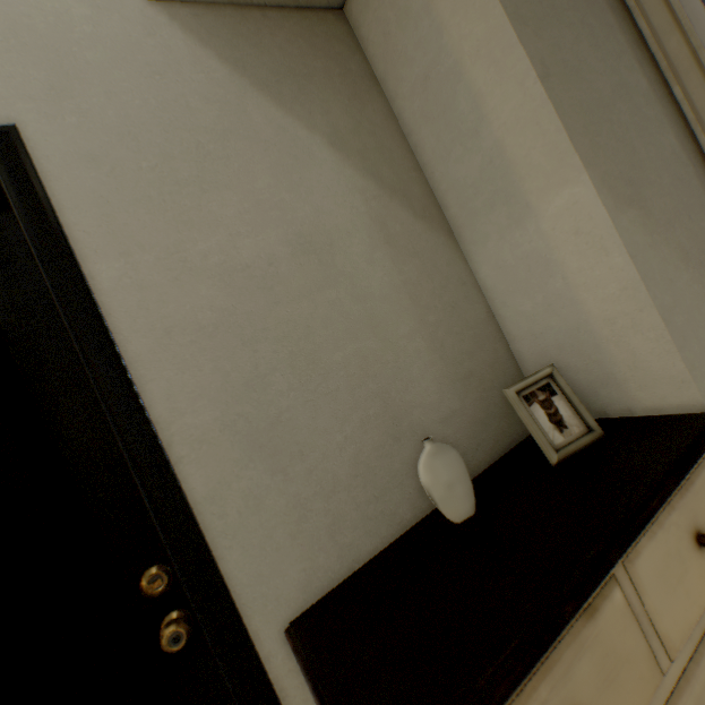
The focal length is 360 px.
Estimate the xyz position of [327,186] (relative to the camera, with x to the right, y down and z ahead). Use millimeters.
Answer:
(-72, -481, 1052)

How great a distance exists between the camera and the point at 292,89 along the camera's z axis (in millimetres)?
1079

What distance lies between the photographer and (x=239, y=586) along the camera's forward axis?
748 mm

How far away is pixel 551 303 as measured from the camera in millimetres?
1014

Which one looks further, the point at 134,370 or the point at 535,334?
the point at 535,334

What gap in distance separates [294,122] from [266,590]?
1208 millimetres

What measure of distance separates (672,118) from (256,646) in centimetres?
175

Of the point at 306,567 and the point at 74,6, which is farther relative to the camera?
the point at 74,6

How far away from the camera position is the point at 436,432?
101 cm

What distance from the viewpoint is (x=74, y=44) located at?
862 millimetres

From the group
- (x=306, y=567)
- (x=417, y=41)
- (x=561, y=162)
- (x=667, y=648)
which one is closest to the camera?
(x=667, y=648)

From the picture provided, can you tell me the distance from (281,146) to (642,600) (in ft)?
4.14

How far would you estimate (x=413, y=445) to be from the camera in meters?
0.97

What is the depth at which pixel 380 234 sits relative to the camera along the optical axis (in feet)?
3.57

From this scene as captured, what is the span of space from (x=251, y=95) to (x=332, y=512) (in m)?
1.14

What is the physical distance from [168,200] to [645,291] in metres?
1.13

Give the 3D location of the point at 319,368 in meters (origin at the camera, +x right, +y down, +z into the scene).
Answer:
(-0.08, 0.04, 0.92)

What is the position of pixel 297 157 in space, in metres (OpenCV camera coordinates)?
(-0.16, -0.55, 1.03)

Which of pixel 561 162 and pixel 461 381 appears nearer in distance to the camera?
pixel 561 162

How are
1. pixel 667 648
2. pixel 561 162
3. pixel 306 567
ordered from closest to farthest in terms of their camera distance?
pixel 667 648 < pixel 306 567 < pixel 561 162

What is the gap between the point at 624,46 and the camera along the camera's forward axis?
1.05 metres

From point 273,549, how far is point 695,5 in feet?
6.06

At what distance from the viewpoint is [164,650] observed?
80cm
